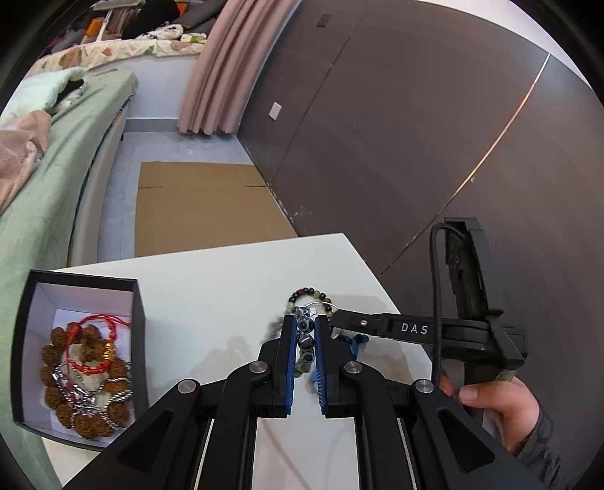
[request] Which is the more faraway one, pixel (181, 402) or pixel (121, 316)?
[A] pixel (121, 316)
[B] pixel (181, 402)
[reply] A
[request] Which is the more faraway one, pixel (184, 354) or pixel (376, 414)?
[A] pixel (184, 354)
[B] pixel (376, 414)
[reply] A
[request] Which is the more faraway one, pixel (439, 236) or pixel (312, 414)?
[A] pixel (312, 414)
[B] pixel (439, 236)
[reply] B
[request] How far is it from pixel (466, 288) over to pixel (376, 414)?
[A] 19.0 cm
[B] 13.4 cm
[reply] B
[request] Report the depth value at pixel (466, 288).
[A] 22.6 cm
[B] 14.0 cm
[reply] B
